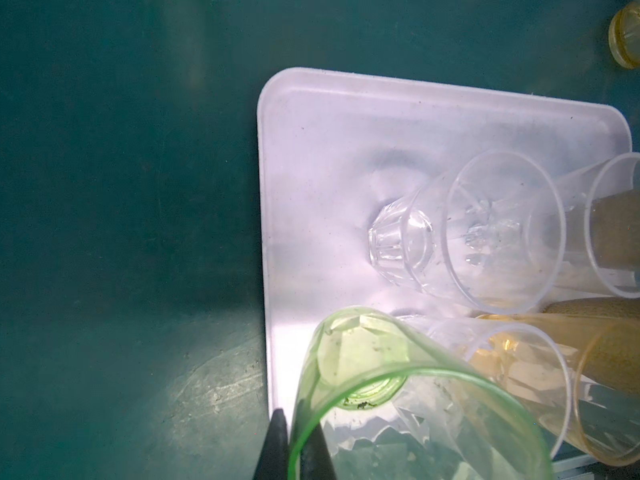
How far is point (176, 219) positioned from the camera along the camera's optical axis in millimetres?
182

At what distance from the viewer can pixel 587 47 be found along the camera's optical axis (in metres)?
0.326

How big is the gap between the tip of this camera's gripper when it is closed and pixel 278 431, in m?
0.017

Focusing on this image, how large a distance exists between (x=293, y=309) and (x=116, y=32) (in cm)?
21.9

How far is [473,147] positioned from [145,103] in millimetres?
275

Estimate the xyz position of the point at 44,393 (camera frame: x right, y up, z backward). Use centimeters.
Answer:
(-18.0, -9.3, -15.0)

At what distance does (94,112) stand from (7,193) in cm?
7.2

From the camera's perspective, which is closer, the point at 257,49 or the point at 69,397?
the point at 69,397

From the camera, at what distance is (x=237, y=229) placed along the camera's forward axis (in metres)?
0.195

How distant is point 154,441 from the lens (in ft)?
0.556

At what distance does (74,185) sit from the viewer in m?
0.162

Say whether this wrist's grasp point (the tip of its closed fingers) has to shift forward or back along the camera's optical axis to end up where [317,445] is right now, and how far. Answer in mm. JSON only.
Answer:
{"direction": "back", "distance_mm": 20}

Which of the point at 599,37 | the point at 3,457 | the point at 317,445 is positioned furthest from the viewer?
the point at 599,37

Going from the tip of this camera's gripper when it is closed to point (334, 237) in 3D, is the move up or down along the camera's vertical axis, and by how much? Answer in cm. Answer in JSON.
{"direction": "up", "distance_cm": 5.7}

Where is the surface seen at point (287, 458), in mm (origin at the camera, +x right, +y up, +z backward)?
(-9, -55, -68)

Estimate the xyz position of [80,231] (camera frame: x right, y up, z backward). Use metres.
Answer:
(-0.160, 0.006, -0.162)

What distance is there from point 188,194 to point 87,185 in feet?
0.209

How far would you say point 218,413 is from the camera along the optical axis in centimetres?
18.5

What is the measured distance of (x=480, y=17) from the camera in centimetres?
28.0

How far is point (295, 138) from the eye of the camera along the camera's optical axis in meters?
0.212

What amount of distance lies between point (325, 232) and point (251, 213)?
0.198 feet

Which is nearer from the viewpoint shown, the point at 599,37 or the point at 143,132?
the point at 143,132

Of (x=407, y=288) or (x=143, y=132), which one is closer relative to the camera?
(x=143, y=132)

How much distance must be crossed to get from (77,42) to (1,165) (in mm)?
89

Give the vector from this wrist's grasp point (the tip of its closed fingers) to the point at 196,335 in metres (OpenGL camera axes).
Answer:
(-0.079, -0.009, -0.091)

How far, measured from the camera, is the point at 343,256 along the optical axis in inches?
8.73

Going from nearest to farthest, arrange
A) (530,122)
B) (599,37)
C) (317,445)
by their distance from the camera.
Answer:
(317,445) → (530,122) → (599,37)
